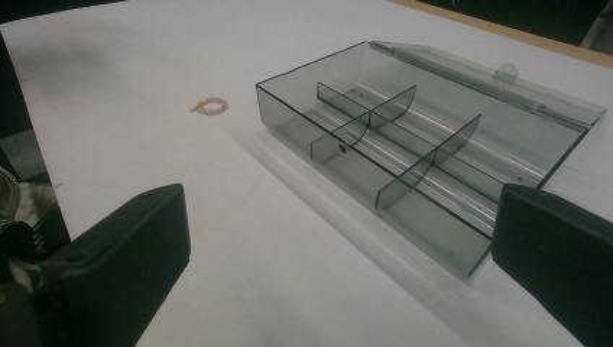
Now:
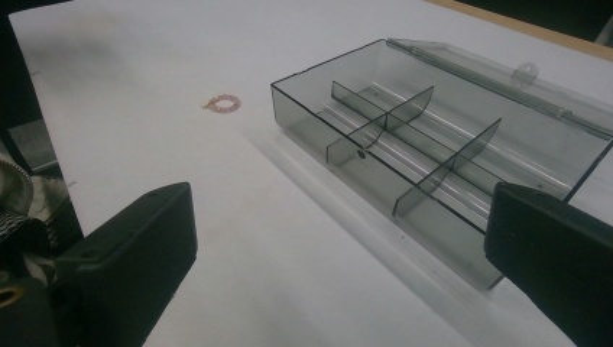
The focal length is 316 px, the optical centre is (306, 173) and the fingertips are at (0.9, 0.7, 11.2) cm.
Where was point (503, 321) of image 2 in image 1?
[483, 307]
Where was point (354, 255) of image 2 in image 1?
[339, 248]
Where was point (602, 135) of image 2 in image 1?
[574, 126]
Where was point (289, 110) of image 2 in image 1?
[275, 110]
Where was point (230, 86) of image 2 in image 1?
[218, 89]
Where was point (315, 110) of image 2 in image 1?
[302, 110]
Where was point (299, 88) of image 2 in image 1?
[285, 89]
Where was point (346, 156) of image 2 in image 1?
[331, 154]
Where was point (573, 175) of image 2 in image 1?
[548, 166]
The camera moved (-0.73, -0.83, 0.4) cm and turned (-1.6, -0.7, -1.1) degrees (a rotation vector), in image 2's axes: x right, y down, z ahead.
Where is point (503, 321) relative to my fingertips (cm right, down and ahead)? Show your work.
In image 1: (483, 307)
Lens distortion: small
With the camera's turn undone = (483, 307) rotated by (1.6, 0.7, 1.1) degrees = (484, 301)
Disparity in y = 301 - 321 = -20 px
Pixels from centre = 301 - 173 = 128 px
Depth = (focal length * move down - pixels from centre * move ahead) / disparity = (316 * (-0.83) - 128 * 0.4) / (-20) = (-262.28 - 51.2) / (-20) = -313.48 / (-20) = 15.7 cm
Right of the camera ≈ 10.0 cm
Down from the camera ≈ 7.5 cm
From the fingertips = (right, down, depth) - fingertips = (10.0, 7.5, 15.7) - (0.9, 0.7, 11.2) = (9.1, 6.8, 4.5) cm
Would the fingertips close on that exact spot? no
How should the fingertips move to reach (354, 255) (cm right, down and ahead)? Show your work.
In image 1: (339, 248)
Lens distortion: small
With the camera's turn undone = (339, 248) rotated by (1.6, 0.7, 1.1) degrees = (341, 239)
Disparity in y = 239 - 255 = -16 px
Pixels from centre = 239 - 173 = 66 px
Depth = (focal length * move down - pixels from centre * move ahead) / disparity = (316 * (-0.83) - 66 * 0.4) / (-16) = (-262.28 - 26.4) / (-16) = -288.68 / (-16) = 18.0 cm
Right of the camera = (x - centre x) * depth / focal length = (354 - 306) * 18.0 / 316 = 2.7 cm
Down from the camera = (y - centre y) * depth / focal length = (255 - 173) * 18.0 / 316 = 4.7 cm
From the fingertips = (right, down, depth) - fingertips = (2.7, 4.7, 18.0) - (0.9, 0.7, 11.2) = (1.8, 4.0, 6.8) cm
Would the fingertips close on that exact spot? no
